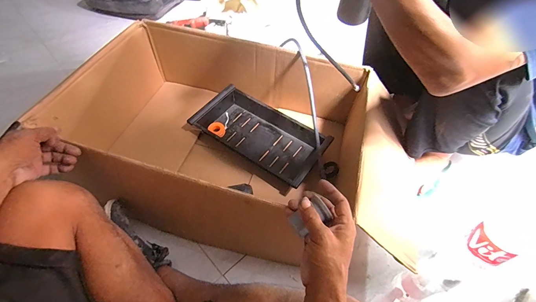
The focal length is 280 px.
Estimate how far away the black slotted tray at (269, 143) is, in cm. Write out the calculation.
Edges: (209, 100), (315, 164)
True span ≈ 37.6 cm
Span in pixels = √((315 - 209)² + (164 - 100)²) = 124 px
Distance from the camera = focal length × true span / span in pixels = 280 × 37.6 / 124 = 84.9 cm
